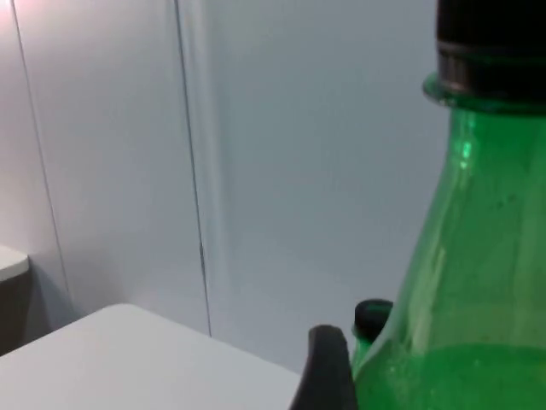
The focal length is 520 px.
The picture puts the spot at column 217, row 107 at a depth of sixty-one centimetres.
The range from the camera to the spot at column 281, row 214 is fifty-nine centimetres.
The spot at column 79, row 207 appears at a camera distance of eighty-nine centimetres.
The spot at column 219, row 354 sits seventy-two centimetres from the camera.
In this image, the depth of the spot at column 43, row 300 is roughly one hundred ten centimetres.
